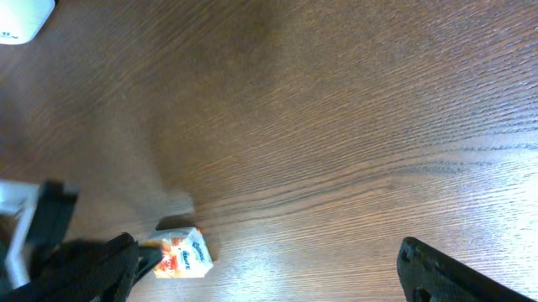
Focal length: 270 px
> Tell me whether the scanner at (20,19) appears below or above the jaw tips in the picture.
Above.
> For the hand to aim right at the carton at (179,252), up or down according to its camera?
Down.
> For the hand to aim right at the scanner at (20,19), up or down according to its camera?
Up.
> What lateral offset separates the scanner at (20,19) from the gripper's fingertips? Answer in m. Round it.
0.24 m left.
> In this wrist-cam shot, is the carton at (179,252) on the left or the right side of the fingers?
Left.
